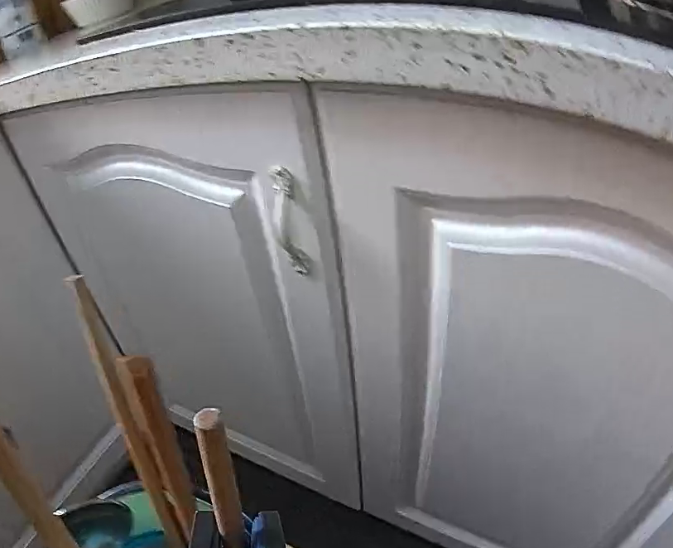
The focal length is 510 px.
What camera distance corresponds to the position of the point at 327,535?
2.448 ft

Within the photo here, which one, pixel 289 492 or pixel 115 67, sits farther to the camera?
pixel 289 492

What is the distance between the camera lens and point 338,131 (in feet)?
1.204

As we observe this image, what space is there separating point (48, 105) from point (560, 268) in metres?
0.512

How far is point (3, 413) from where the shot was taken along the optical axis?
2.005 feet

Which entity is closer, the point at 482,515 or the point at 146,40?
the point at 146,40

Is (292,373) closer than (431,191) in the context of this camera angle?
No

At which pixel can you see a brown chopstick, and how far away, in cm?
(227, 500), 10.2 cm

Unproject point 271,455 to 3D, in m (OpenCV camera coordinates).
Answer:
(-0.102, 0.292, 0.783)

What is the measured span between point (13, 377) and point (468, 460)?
24.80 inches

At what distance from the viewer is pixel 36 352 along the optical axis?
0.659 metres

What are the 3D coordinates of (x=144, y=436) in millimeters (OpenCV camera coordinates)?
(-68, 57, 165)

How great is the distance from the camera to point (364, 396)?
0.559 metres

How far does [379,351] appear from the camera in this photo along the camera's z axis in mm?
503

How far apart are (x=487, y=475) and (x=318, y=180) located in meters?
0.371

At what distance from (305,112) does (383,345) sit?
235 mm

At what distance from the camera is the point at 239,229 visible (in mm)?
482

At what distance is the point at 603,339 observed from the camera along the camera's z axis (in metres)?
0.358
